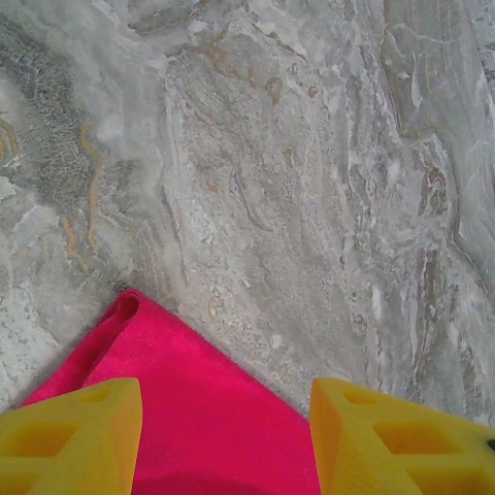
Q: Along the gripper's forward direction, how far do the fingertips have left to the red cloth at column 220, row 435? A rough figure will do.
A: Around 11 cm to go.
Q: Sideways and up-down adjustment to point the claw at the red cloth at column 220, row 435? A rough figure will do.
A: Shift it 0 cm left and 14 cm down.
